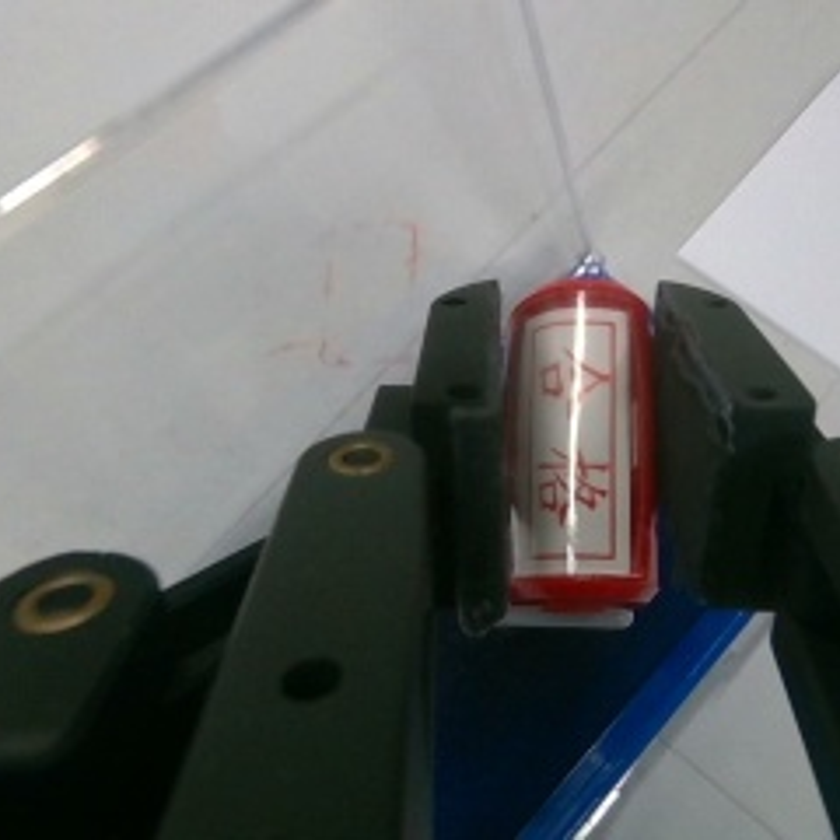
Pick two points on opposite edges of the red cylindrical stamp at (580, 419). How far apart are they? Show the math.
Actual span ~ 4.7 cm
Edge pixels: (578, 277), (585, 610)
Span in pixels = sqrt((585 - 578)**2 + (610 - 277)**2) = 333 px
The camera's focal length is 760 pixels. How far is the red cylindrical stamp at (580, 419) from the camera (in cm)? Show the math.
Distance from the camera = focal length * actual span / span in pixels = 760 * 4.7 / 333 = 10.7 cm
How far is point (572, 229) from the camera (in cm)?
21.1
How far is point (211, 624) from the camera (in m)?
0.075
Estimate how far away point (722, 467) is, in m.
0.084
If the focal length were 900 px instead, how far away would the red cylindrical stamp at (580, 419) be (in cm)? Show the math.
Distance from the camera = focal length * actual span / span in pixels = 900 * 4.7 / 333 = 12.7 cm
